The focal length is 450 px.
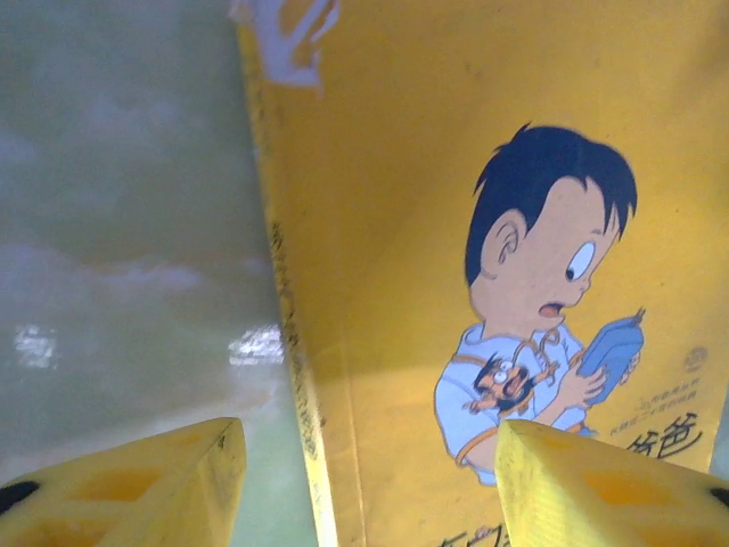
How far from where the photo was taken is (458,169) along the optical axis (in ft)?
0.311

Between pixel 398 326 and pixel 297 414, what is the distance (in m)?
0.034

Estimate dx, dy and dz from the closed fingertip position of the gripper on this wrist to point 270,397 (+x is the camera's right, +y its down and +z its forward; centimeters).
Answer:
(-2.3, 0.0, 1.1)

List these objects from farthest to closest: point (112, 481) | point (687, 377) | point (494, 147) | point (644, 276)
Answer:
point (687, 377) > point (644, 276) > point (494, 147) > point (112, 481)

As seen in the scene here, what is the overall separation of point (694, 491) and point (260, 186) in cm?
8.7

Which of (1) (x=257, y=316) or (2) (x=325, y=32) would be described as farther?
(1) (x=257, y=316)

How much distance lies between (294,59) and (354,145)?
1.8 centimetres

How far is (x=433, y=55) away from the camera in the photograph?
3.38 inches

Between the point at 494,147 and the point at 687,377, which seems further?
the point at 687,377

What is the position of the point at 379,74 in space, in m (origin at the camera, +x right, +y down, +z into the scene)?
(0.003, -0.037, 0.084)

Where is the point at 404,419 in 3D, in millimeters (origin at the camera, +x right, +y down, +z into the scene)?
(10, 37, 112)

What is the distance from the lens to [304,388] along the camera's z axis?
102 millimetres

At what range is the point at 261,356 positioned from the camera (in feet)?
0.336

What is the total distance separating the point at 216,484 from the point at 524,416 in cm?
8.7

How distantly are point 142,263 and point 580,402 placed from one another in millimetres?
126

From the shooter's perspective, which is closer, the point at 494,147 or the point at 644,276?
the point at 494,147

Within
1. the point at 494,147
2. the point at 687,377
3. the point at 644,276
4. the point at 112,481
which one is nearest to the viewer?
the point at 112,481

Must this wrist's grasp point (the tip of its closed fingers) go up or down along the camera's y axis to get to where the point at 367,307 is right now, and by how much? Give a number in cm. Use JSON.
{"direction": "up", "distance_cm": 2.2}

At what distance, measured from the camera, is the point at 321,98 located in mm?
81

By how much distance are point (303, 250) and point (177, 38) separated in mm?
43

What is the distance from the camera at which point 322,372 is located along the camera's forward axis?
99 mm

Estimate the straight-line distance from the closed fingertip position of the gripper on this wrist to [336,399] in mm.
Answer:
11

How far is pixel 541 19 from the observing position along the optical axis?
0.091 metres

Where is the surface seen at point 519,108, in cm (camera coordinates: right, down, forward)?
(3.3, -3.5, 9.5)

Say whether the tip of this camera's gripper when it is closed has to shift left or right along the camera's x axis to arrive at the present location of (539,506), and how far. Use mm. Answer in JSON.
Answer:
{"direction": "right", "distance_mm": 27}

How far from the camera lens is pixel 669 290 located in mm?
132

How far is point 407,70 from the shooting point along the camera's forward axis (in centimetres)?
8.5
